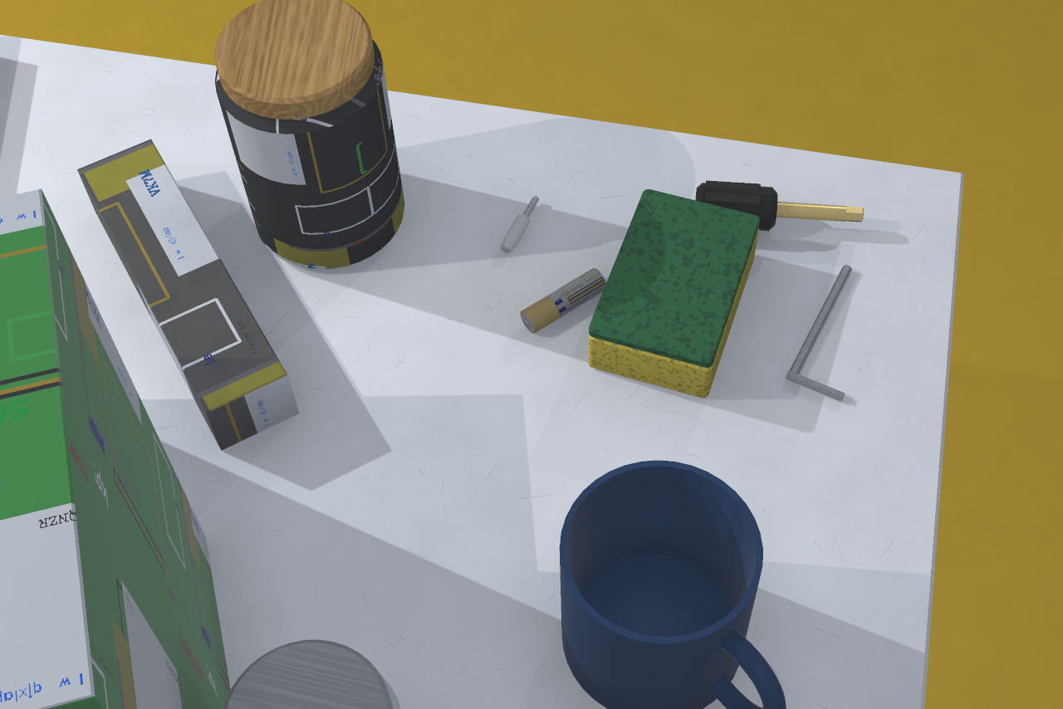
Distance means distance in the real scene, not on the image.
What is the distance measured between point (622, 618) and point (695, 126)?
122.6 cm

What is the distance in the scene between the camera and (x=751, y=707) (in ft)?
2.094

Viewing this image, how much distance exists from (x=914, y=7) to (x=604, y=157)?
1.231 meters

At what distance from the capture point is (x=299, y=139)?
728 mm

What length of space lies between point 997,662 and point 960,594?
0.078 metres

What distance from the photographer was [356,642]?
0.695 meters

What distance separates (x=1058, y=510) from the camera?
4.963ft

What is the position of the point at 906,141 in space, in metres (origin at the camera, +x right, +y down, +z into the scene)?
(0.472, -0.268, 1.810)

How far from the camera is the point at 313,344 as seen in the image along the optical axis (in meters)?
0.795

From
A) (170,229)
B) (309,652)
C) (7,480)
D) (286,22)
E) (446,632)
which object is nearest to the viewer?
(7,480)

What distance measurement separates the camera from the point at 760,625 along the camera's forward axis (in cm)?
69.4

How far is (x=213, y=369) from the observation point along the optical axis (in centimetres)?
74.0

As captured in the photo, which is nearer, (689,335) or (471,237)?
(689,335)

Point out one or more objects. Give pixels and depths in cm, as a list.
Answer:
- mug (662, 583): 70.3 cm
- jar (311, 129): 72.5 cm

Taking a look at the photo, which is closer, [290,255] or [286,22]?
[286,22]

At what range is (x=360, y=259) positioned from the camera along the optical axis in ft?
2.682

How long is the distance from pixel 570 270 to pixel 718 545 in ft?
0.690

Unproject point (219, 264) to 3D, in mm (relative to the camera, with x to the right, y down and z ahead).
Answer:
(-169, -49, 779)
